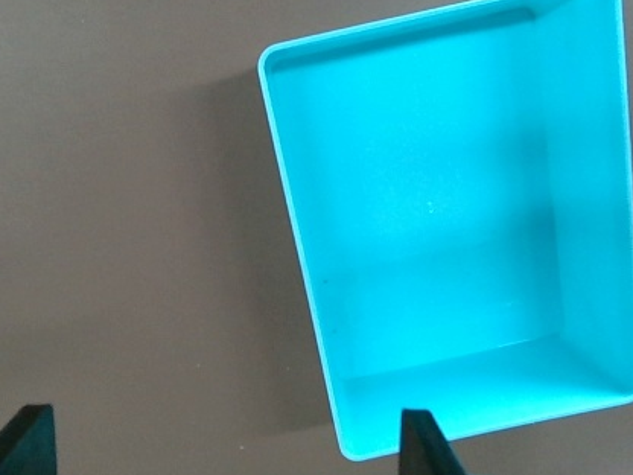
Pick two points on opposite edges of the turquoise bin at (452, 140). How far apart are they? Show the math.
Real size ≈ 26.0 cm
Edge pixels: (299, 255), (632, 184)
Size in pixels = √((632 - 299)² + (255 - 184)²) = 340 px
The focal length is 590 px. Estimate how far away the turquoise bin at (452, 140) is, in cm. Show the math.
Distance = focal length × real size / size in pixels = 590 × 26.0 / 340 = 45.1 cm
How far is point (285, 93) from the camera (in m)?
0.484
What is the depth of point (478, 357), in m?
0.539
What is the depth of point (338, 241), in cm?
51.6
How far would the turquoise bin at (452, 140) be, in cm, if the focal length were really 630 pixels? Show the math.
Distance = focal length × real size / size in pixels = 630 × 26.0 / 340 = 48.2 cm
